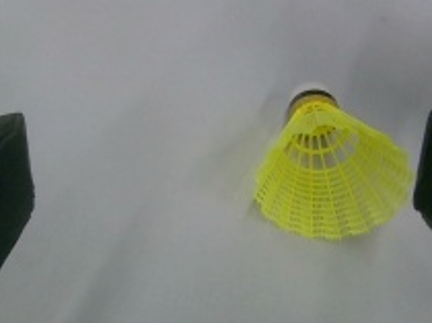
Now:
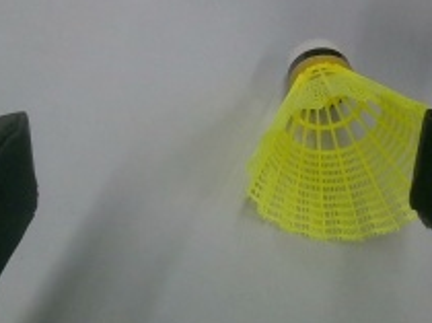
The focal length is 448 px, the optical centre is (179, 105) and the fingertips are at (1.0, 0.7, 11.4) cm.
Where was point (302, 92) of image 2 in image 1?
[299, 122]
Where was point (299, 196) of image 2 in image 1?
[293, 203]
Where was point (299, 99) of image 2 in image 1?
[296, 127]
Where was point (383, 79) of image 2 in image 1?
[363, 118]
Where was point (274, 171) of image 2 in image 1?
[275, 182]
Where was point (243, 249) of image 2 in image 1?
[249, 240]
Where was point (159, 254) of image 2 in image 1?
[183, 246]
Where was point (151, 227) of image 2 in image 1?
[179, 220]
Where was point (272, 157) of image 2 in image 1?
[274, 171]
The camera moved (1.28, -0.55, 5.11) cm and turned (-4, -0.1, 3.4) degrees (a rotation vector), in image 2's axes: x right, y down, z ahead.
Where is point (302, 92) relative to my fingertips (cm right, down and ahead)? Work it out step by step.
In image 1: (299, 122)
Lens distortion: small
Corrected for the turn = (299, 122) rotated by (4, 0.1, -3.4) degrees = (300, 84)
Shift in y = 84 - 92 = -8 px, too small to triangulate
Depth ~ 15.1 cm
Right of the camera = (x - centre x) * depth / focal length = (302 - 179) * 15.1 / 448 = 4.1 cm
Down from the camera = (y - centre y) * depth / focal length = (92 - 105) * 15.1 / 448 = -0.4 cm
From the fingertips = (right, down, depth) - fingertips = (4.1, -0.4, 15.1) - (1.0, 0.7, 11.4) = (3.1, -1.1, 3.7) cm
Would the fingertips close on that exact spot? no
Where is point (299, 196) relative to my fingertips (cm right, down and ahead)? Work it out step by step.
In image 1: (293, 203)
Lens distortion: small
Corrected for the turn = (293, 203) rotated by (4, 0.1, -3.4) degrees = (297, 164)
Shift in y = 164 - 196 = -32 px
Pixels from centre = 164 - 105 = 59 px
Depth = (focal length * move down - pixels from centre * move ahead) / shift = (448 * (-0.55) - 59 * 5.11) / (-32) = (-246.4 - 301.49) / (-32) = -547.89 / (-32) = 17.1 cm
Right of the camera = (x - centre x) * depth / focal length = (299 - 179) * 17.1 / 448 = 4.6 cm
Down from the camera = (y - centre y) * depth / focal length = (196 - 105) * 17.1 / 448 = 3.5 cm
From the fingertips = (right, down, depth) - fingertips = (4.6, 3.5, 17.1) - (1.0, 0.7, 11.4) = (3.6, 2.8, 5.7) cm
Would the fingertips close on that exact spot? no
